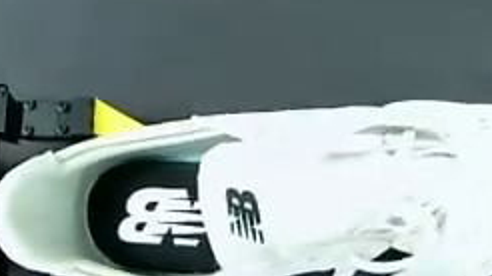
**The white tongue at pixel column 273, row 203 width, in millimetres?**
40 millimetres

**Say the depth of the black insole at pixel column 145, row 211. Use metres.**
0.209 metres

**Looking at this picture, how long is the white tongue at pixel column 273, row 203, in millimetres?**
64 millimetres

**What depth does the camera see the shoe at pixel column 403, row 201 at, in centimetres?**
16.0 centimetres

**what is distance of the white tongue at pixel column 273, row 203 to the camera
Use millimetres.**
158 millimetres

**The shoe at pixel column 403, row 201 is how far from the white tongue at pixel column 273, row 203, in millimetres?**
51 millimetres

